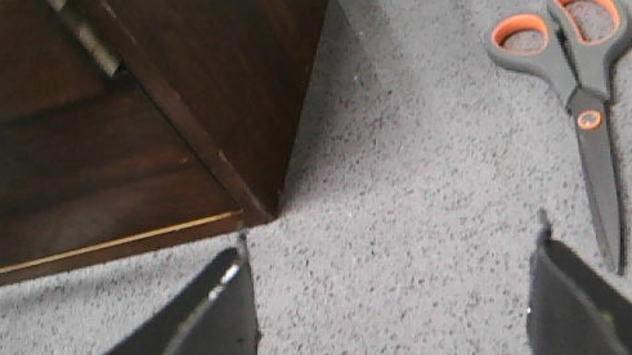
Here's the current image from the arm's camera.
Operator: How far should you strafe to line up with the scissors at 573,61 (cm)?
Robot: Lining my fingers up with the scissors at 573,61 takes a sideways move of 10.3 cm to the right.
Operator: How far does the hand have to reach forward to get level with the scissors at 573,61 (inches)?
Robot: The forward offset of the scissors at 573,61 from the gripper's fingertips along the gripper's axis is 9.1 in.
